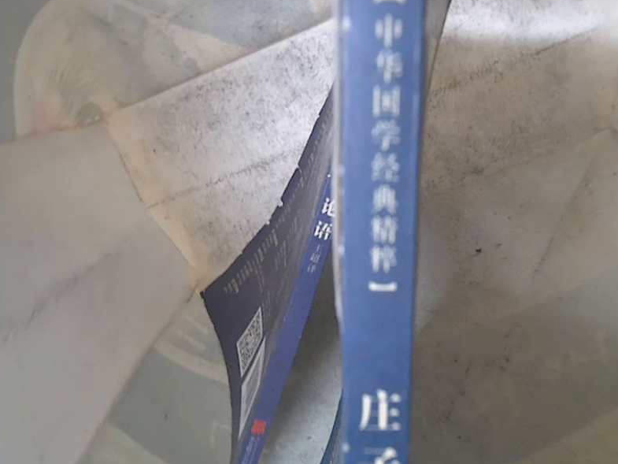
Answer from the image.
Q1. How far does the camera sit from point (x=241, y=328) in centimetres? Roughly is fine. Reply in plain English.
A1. Maybe 24 centimeters.

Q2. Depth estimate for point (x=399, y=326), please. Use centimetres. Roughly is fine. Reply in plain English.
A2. It's roughly 9 centimeters from the lens.

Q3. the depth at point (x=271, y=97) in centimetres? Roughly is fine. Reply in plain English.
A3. It's about 26 centimeters away.

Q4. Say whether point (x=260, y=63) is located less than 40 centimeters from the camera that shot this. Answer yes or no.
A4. yes

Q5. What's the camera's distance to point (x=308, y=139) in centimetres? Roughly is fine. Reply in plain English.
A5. That's 25 centimeters.

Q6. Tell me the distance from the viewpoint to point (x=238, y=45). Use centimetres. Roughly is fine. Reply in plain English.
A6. Somewhere near 25 centimeters.

